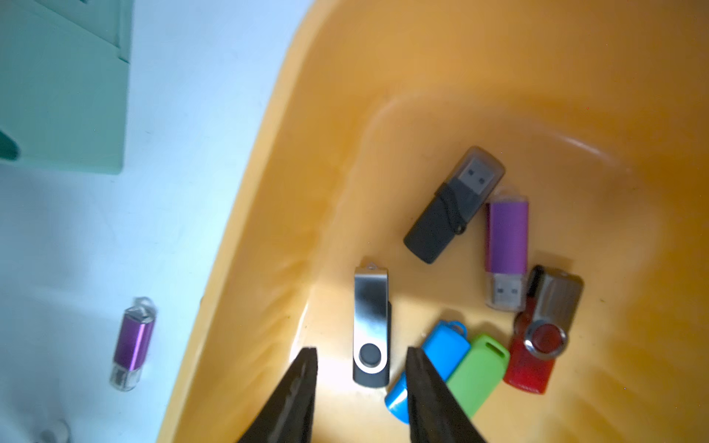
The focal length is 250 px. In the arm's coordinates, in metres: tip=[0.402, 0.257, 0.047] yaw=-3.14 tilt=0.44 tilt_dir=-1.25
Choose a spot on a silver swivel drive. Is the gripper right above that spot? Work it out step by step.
Silver swivel drive: at (371, 307)
Spot straight below the gripper: (364, 325)
Offset right in the picture ≈ 0.004 m
Offset up in the picture ≈ 0.009 m
Picture right, in the arm's axes = (cos(yaw), sin(yaw)) = (cos(-3.14), sin(-3.14)) = (-1.000, -0.002)
Picture up, in the arm's axes = (-sin(yaw), cos(yaw)) = (0.002, -1.000)
Move = offset right × picture right + offset up × picture up = 0.004 × (-1.000, -0.002) + 0.009 × (0.002, -1.000) = (-0.004, -0.009) m
New position = tip + move = (0.402, 0.257) + (-0.004, -0.009) = (0.398, 0.248) m
Distance to move = √((-0.004)² + (-0.009)²) = 0.010 m
Lined up (within 0.02 m)? 0.010 < 0.02, so yes
